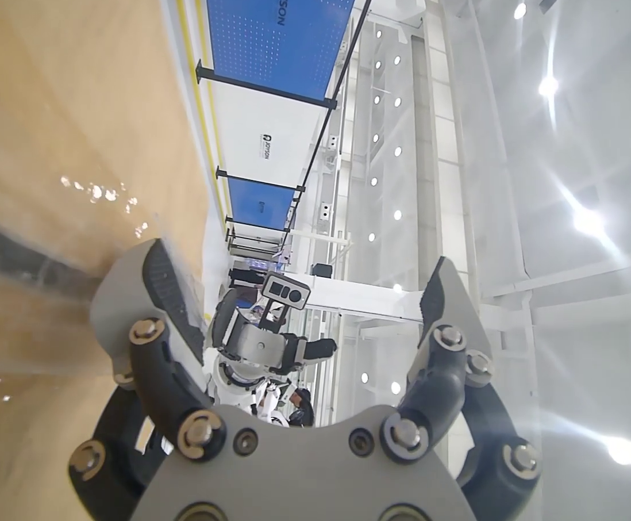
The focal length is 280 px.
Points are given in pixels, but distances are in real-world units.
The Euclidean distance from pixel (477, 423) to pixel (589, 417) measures 514 cm.
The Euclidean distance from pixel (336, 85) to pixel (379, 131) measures 564 cm.
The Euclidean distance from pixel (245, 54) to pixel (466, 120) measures 567 cm.
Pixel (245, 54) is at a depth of 186 cm.
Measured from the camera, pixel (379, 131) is 710 cm away.
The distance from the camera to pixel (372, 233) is 700 cm.
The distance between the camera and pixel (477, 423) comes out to 8 cm.
